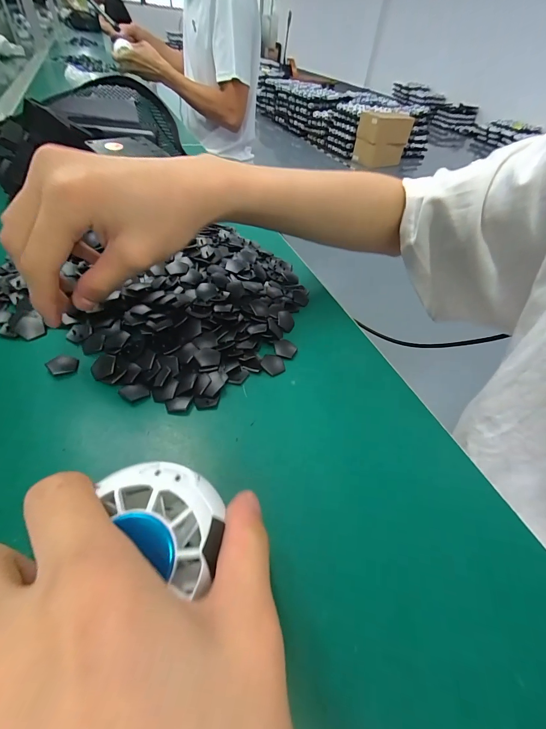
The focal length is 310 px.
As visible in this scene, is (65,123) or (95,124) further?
(95,124)

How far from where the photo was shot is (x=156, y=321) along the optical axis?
23.6cm

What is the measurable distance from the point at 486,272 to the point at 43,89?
202.8cm

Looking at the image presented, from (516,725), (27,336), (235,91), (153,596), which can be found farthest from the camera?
(235,91)

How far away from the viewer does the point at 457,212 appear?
24.6 cm

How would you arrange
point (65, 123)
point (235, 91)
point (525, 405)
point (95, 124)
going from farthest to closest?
point (235, 91), point (95, 124), point (65, 123), point (525, 405)

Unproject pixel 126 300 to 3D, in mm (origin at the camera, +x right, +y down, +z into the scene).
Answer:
(-116, -51, 246)

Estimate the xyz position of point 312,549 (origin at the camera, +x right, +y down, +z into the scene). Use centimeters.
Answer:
(2.6, 12.4, 20.8)

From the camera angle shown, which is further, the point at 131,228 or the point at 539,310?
the point at 539,310

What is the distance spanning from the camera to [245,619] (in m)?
0.086

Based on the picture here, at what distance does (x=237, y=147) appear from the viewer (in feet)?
3.752

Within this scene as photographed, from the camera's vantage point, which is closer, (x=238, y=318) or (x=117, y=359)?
(x=117, y=359)

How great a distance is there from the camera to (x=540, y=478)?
214 mm

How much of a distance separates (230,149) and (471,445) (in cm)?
127.7

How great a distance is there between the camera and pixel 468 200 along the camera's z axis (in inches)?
9.36

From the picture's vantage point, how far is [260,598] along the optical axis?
3.68 inches

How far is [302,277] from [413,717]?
320mm

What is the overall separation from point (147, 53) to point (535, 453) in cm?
139.1

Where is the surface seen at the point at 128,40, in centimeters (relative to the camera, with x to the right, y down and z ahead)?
(-44.6, -99.5, 95.5)

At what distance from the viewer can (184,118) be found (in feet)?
3.926

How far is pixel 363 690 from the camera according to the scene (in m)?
0.158

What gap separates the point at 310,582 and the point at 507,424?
0.170 metres

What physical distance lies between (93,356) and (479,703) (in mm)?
303
